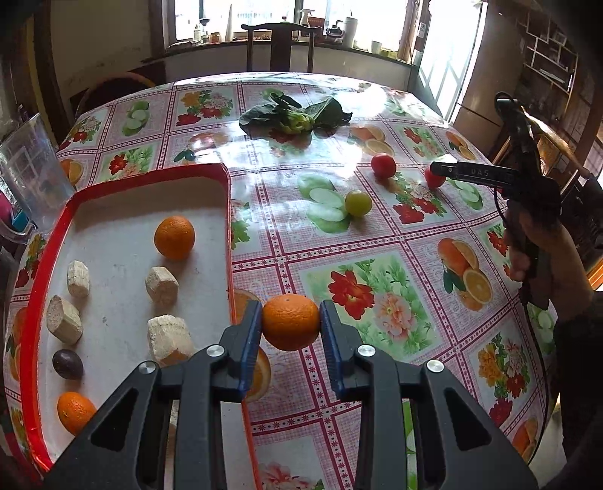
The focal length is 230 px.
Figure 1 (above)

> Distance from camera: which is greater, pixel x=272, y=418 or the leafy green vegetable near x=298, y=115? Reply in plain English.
The leafy green vegetable near x=298, y=115 is farther.
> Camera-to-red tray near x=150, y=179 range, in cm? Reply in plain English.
20.7 cm from the camera.
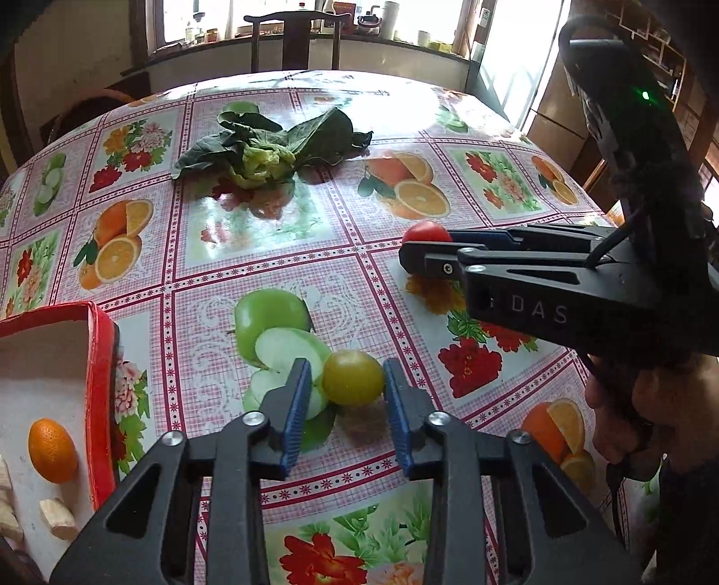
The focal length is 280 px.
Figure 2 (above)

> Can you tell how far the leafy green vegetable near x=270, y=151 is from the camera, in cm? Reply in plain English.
17.7 cm, roughly.
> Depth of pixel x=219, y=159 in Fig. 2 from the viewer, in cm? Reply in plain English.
Estimated at 18.7 cm.
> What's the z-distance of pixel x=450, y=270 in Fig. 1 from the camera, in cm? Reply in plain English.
19.5 cm.
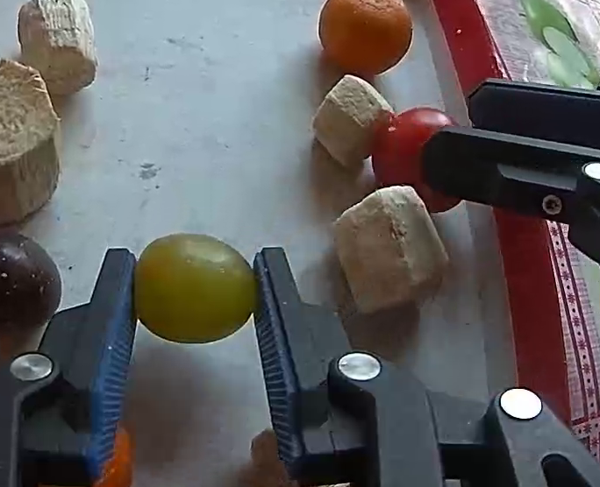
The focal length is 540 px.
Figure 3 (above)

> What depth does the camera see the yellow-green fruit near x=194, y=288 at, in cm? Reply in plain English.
11.0 cm from the camera.
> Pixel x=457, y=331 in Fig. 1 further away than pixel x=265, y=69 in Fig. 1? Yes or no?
no
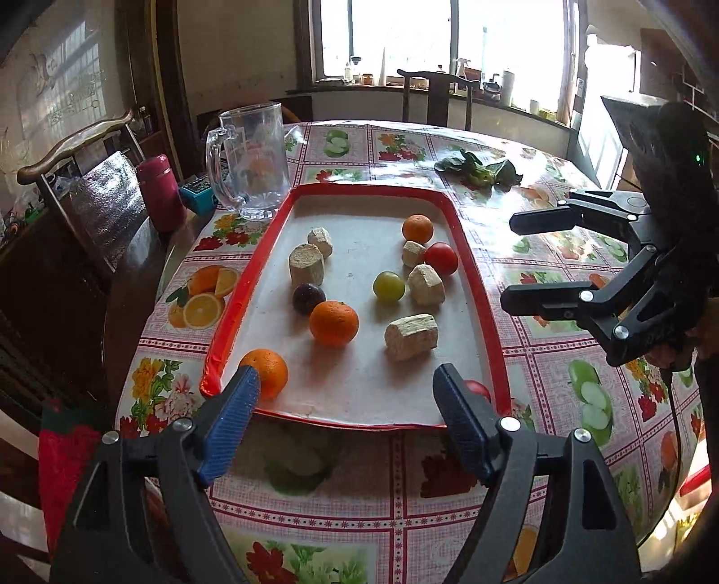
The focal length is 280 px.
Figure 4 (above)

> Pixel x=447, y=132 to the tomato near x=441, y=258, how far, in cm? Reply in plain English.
Around 44.3 cm, point to point.
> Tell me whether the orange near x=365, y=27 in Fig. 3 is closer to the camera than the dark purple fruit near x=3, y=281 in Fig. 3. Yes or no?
no
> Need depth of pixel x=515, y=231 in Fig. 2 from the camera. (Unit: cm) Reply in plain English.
13.8 cm from the camera.
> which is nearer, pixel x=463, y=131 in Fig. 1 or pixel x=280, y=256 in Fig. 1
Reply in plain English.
pixel x=280, y=256 in Fig. 1
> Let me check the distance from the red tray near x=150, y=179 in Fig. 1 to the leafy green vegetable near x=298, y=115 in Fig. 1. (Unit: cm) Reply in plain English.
21.1 cm or so.
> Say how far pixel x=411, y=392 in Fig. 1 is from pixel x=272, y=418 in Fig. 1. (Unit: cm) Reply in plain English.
~9.6 cm
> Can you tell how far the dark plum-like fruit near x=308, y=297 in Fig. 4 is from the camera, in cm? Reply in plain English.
Looks like 22.1 cm.
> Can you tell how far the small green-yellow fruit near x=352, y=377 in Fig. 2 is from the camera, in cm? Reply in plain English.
Around 10.8 cm.
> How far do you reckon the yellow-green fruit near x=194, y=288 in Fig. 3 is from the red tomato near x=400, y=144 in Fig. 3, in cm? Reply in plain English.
~8.1 cm
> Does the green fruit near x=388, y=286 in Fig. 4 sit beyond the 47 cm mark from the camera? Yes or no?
no
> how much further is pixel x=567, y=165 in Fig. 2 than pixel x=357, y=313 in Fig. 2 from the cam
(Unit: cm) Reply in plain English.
It's 92.4 cm deeper.
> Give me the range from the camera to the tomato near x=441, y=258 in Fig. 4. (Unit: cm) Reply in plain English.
About 25.1 cm from the camera.
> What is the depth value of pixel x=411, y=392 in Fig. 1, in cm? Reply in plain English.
Pixel x=411, y=392 in Fig. 1 sits about 6.3 cm away.
